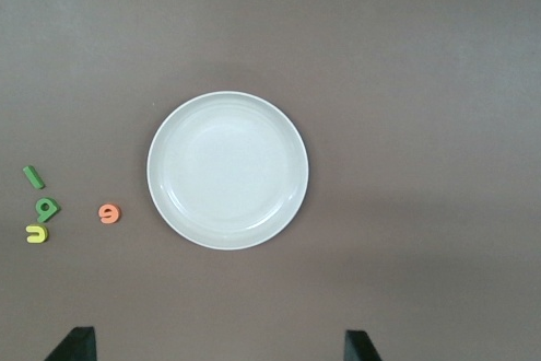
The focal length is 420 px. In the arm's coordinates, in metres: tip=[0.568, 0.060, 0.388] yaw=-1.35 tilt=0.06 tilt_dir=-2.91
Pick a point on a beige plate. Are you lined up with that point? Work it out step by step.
Beige plate: at (227, 170)
Where the gripper would land: (240, 178)
Gap right in the image ~ -0.015 m
Gap up in the image ~ 0.012 m
Image right, in the arm's axes = (cos(yaw), sin(yaw)) = (cos(-1.35), sin(-1.35)) = (0.219, -0.976)
Image up, in the arm's axes = (-sin(yaw), cos(yaw)) = (0.976, 0.219)
Move = gap right * image right + gap up * image up = -0.015 * (0.219, -0.976) + 0.012 * (0.976, 0.219) = (0.008, 0.017) m
Target = tip + move = (0.568, 0.060) + (0.008, 0.017) = (0.576, 0.077) m
Distance to move = sqrt(0.008**2 + 0.017**2) = 0.019 m
Lined up (within 0.02 m)? 0.019 < 0.02, so yes
